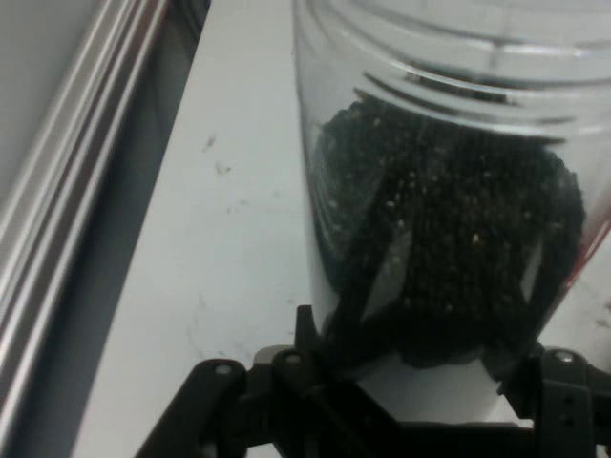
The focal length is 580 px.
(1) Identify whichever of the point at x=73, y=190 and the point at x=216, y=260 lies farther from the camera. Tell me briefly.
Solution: The point at x=73, y=190 is the farther one.
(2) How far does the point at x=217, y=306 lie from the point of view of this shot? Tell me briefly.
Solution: Roughly 39.9 centimeters from the viewpoint.
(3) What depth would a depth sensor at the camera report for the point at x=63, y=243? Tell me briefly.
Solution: 58.2 centimeters.
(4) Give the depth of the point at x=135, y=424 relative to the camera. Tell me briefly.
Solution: 36.4 centimeters, roughly.
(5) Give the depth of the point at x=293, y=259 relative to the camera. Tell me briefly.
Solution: Roughly 40.5 centimeters.
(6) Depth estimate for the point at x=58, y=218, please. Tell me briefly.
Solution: Maybe 57.7 centimeters.
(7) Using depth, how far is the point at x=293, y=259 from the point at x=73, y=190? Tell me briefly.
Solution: Approximately 31.1 centimeters.
